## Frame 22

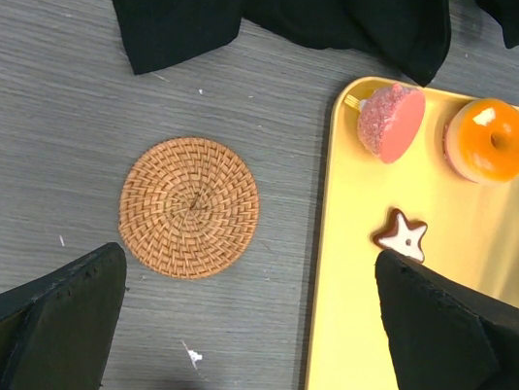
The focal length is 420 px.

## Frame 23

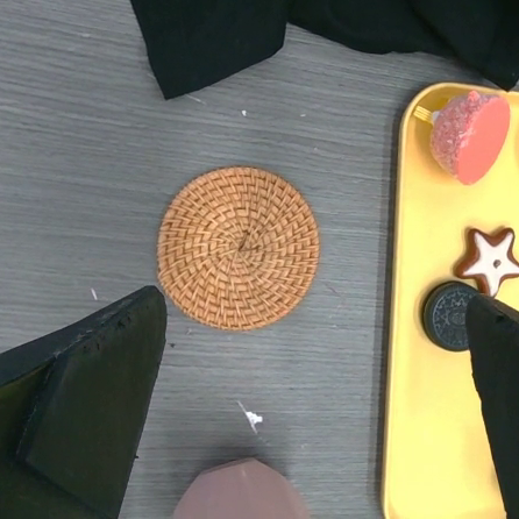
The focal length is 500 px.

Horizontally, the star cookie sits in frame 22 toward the right.
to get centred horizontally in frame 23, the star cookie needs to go left.
